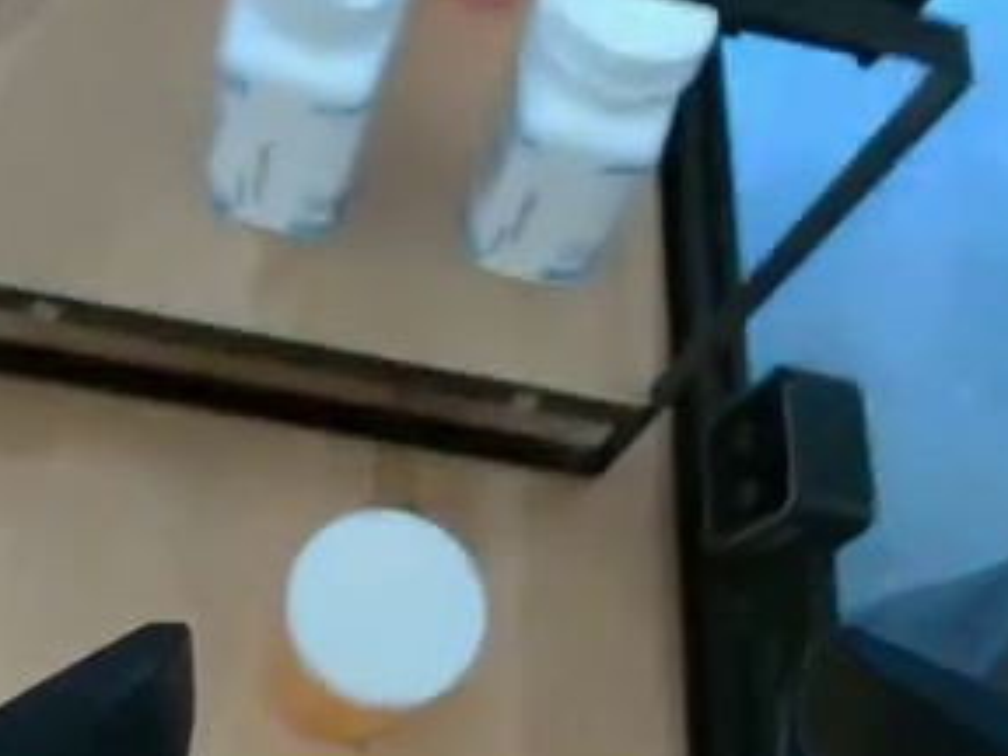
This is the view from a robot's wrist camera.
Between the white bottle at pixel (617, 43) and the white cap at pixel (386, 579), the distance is 12.8 cm.
